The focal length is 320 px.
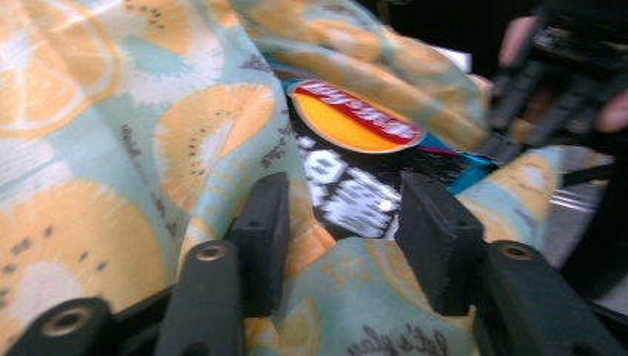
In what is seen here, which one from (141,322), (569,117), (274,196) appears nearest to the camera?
(141,322)

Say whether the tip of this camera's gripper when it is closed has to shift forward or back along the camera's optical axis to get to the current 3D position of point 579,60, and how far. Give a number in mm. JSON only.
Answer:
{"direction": "forward", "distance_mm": 72}

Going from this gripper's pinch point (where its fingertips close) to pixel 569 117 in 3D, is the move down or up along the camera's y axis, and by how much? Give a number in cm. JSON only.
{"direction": "up", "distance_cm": 4.2}

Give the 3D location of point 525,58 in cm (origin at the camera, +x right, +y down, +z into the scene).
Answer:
(13.5, -7.7, 20.5)

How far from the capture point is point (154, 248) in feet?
0.305

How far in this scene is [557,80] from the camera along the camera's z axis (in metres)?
0.202

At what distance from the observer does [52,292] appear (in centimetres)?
8.2

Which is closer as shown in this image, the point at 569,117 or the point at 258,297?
the point at 258,297

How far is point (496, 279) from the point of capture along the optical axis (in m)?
0.062

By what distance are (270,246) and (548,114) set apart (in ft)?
0.640

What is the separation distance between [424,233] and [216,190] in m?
0.059

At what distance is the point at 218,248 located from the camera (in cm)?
6.9

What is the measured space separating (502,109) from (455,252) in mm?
175

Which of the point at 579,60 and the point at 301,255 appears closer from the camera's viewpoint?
the point at 301,255

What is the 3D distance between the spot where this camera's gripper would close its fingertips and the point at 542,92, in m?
0.178

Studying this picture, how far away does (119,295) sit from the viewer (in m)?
0.084

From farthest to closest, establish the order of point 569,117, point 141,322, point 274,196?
point 569,117, point 274,196, point 141,322

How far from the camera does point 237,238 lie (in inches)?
2.89

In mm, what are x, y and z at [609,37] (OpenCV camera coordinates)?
(163, -78, 177)

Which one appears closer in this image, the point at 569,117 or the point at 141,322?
the point at 141,322

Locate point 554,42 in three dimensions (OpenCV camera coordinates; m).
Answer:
(0.147, -0.083, 0.194)

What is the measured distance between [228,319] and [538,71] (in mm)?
234

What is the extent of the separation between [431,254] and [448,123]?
0.515ft

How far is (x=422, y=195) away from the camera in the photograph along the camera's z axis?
3.42 inches

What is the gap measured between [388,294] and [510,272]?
0.097 feet

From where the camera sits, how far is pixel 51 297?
0.081 metres

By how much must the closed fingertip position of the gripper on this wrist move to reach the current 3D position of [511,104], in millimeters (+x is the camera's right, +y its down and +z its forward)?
(118, -55, 93)
